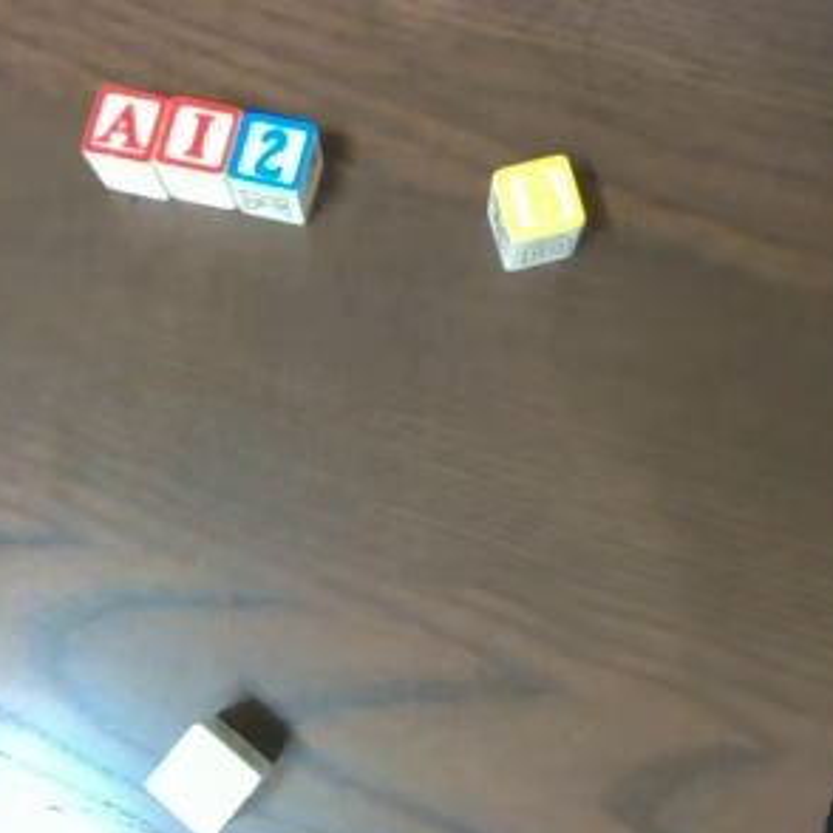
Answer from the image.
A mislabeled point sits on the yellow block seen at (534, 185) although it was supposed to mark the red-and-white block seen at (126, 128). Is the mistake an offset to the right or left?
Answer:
Right
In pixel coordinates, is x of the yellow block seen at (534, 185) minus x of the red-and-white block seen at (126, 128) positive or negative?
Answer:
Positive
